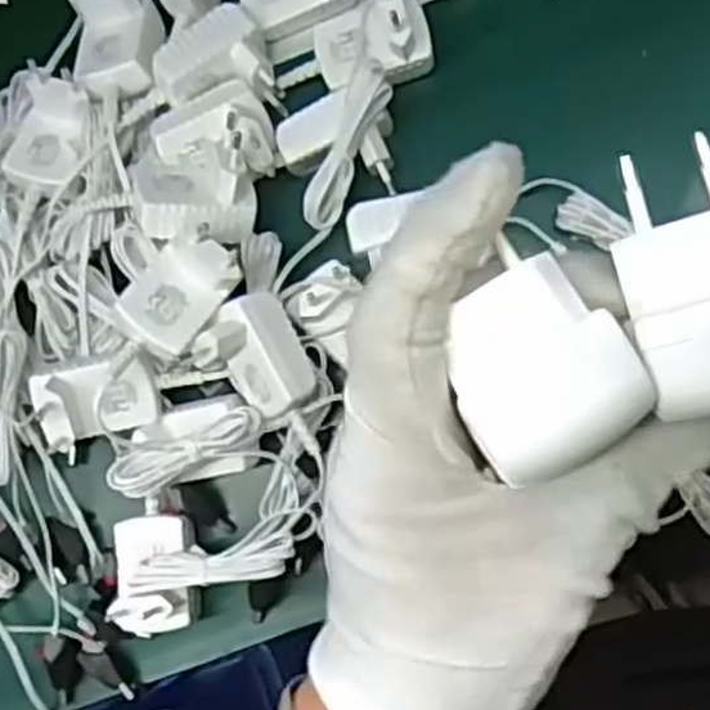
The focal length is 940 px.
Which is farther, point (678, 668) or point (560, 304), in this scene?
point (678, 668)

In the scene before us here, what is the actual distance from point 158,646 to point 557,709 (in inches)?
9.16

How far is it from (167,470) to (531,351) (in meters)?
0.298

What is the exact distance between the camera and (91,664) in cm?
51.4

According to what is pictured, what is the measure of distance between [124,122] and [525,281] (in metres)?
0.347

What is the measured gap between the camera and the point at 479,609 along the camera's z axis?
0.216 metres

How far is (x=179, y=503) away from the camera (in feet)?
1.664

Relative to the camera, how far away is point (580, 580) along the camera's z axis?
0.216m

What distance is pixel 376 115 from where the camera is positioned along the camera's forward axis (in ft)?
1.563

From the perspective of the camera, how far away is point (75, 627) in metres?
0.518

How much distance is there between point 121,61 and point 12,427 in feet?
0.667

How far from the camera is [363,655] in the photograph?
9.00 inches

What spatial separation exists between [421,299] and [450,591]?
0.226 ft

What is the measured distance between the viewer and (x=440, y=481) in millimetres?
212

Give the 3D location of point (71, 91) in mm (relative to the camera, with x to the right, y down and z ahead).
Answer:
(-150, -139, 504)

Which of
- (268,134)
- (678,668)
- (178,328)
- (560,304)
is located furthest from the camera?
(268,134)

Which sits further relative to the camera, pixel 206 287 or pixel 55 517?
pixel 55 517

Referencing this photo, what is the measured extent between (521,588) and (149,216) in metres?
0.317

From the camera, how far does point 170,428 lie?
1.623ft

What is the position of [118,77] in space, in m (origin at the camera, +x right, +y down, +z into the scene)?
(-0.125, -0.147, 0.506)

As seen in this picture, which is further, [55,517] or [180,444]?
[55,517]

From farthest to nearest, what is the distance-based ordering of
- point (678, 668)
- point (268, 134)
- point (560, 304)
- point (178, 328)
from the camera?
point (268, 134) > point (178, 328) > point (678, 668) > point (560, 304)

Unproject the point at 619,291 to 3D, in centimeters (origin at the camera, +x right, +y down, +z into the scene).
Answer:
(6.2, -1.5, 21.7)
